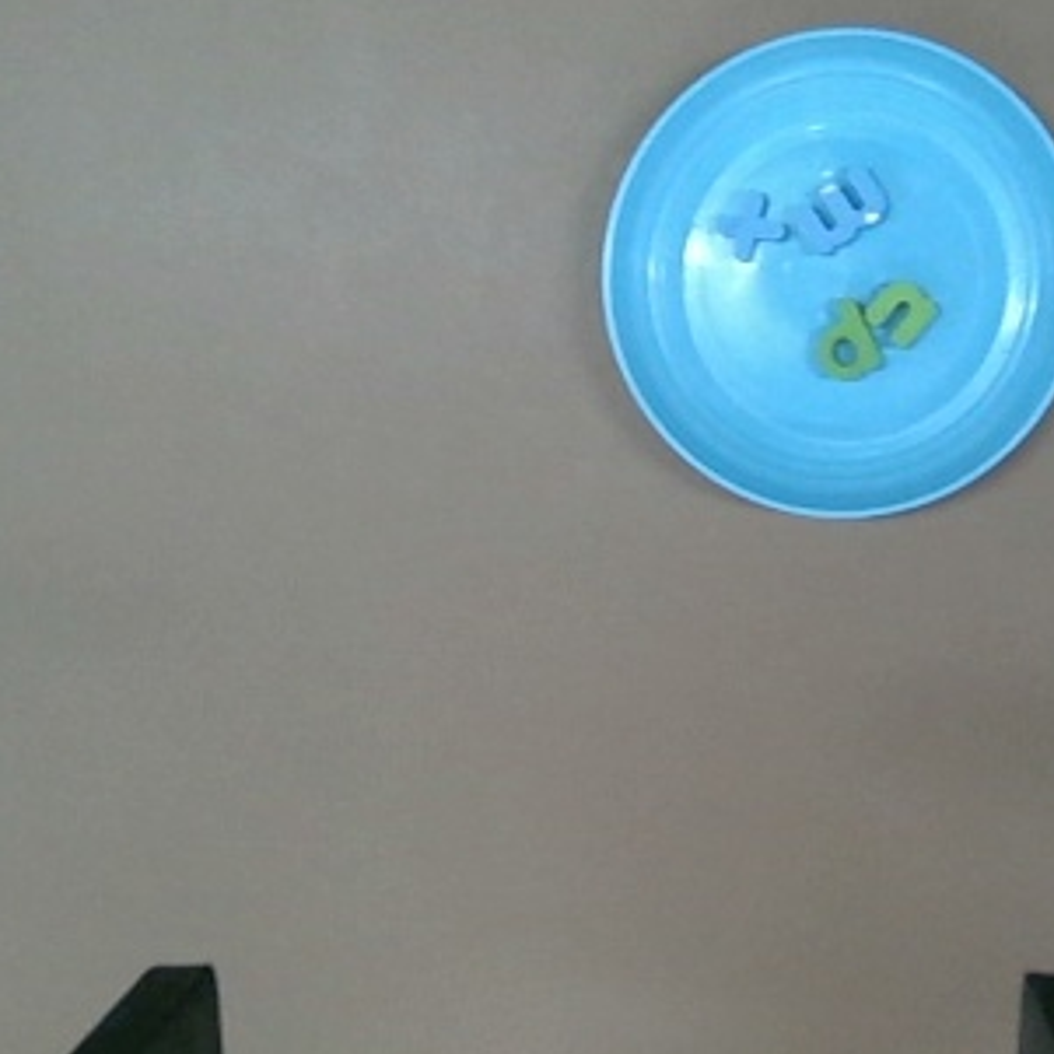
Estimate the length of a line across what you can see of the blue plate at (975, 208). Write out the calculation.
Actual span ~ 20.0 cm
Opposite edges: (847, 29), (847, 519)
Apparent span = 519 - 29 = 490 px
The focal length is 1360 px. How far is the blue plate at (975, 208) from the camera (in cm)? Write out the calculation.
Distance from the camera = focal length * actual span / apparent span = 1360 * 20.0 / 490 = 55.5 cm
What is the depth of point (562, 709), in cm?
62.2
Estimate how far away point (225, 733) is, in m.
0.64
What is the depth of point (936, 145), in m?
0.56
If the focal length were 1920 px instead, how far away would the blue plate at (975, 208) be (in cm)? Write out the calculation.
Distance from the camera = focal length * actual span / apparent span = 1920 * 20.0 / 490 = 78.4 cm
